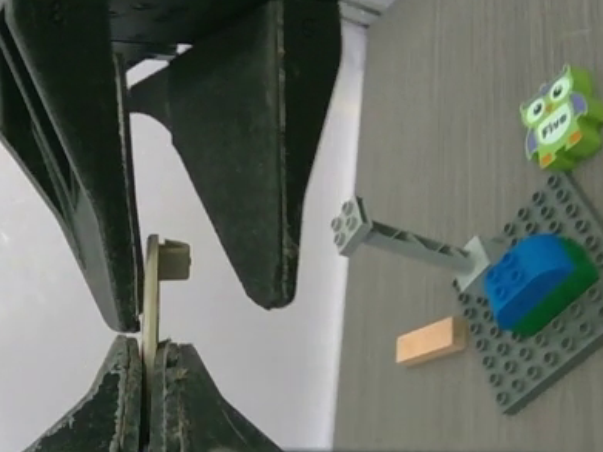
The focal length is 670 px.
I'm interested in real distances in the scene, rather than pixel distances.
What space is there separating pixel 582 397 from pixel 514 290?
7.7 centimetres

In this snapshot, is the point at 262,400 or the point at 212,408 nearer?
the point at 212,408

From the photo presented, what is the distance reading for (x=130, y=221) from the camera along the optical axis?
0.15 meters

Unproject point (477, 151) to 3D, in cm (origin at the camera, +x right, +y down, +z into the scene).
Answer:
(15.0, -6.4, 63.1)

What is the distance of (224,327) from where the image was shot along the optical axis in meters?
0.73

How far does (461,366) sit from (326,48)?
42.9 centimetres

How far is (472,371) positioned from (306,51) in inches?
16.76

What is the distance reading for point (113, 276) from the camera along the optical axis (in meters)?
0.15

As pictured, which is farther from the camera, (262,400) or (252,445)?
(262,400)

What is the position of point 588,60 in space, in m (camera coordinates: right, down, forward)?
(0.204, -0.119, 0.541)

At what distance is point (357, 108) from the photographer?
90.7 cm

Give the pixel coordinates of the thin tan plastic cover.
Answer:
(153, 295)

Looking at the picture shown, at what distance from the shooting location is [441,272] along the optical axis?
62.3cm

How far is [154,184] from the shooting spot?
2.469 feet

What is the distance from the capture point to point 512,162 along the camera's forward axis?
1.907 ft

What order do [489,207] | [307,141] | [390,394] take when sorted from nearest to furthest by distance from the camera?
[307,141]
[489,207]
[390,394]

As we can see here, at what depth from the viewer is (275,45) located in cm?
17.2

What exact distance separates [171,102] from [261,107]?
4.9 centimetres
